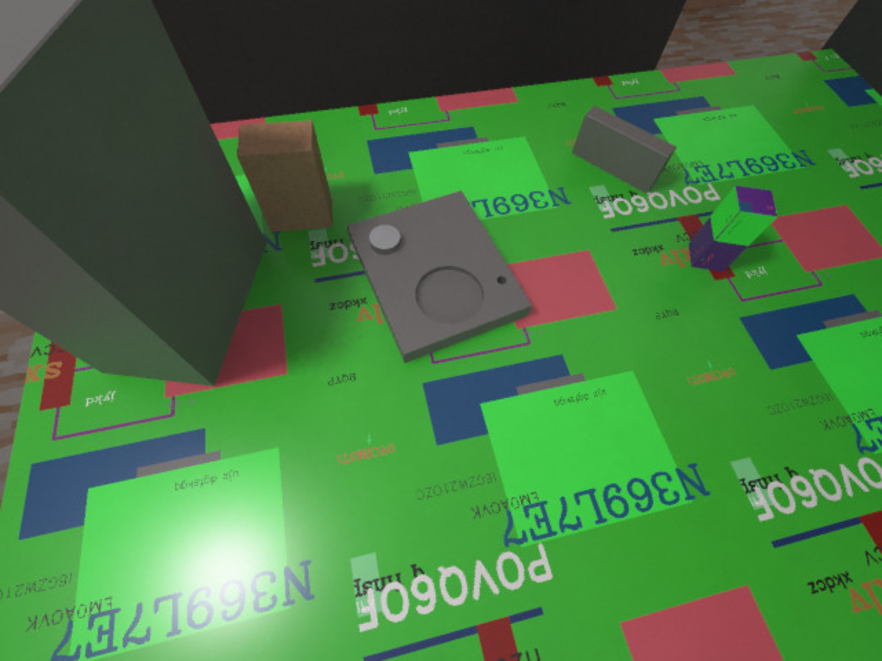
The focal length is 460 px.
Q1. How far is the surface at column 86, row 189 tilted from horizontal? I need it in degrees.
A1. 90°

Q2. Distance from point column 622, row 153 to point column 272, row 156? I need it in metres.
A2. 0.290 meters

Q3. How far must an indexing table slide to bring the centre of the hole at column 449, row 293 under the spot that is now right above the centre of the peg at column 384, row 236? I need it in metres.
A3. 0.068 meters

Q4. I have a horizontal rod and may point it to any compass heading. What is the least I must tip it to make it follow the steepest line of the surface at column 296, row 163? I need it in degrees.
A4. 90°

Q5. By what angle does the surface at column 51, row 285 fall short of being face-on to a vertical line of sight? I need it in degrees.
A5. 90°

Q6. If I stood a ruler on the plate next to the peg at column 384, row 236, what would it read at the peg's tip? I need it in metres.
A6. 0.008 meters

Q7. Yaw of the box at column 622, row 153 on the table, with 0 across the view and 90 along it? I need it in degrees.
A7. 39°

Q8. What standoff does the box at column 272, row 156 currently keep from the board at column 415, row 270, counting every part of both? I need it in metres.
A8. 0.018 meters

